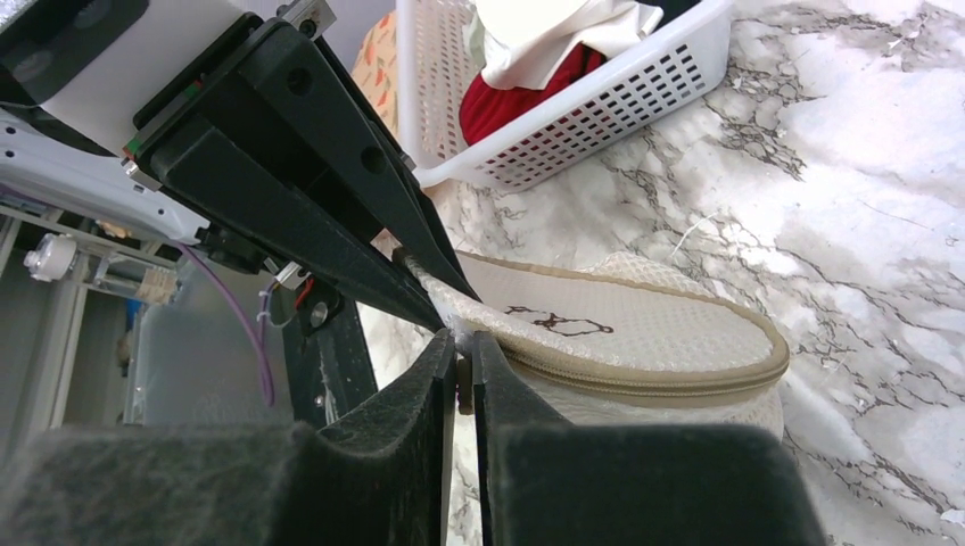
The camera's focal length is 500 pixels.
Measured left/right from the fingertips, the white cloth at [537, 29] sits 4.8 cm to the right.
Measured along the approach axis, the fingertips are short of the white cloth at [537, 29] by 28.7 cm.
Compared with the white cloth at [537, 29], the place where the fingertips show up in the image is lower.
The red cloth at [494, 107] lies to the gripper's right.
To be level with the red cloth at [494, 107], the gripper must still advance 28.8 cm.
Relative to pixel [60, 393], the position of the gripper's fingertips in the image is higher.
